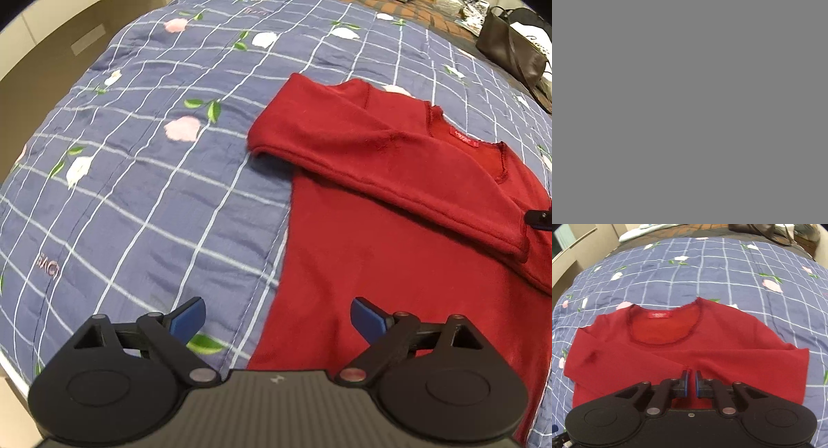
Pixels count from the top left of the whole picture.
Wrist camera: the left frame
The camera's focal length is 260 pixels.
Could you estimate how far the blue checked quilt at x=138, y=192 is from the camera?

The depth is 0.239 m.

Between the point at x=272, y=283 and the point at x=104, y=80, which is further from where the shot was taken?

It's the point at x=104, y=80.

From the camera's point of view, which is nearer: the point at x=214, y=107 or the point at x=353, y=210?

Going with the point at x=353, y=210.

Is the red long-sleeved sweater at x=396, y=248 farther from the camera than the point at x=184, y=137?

No.

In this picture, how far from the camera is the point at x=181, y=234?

The camera is 0.221 m from the point at x=181, y=234.

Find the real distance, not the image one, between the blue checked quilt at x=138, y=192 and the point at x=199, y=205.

Looks like 0.076 m.

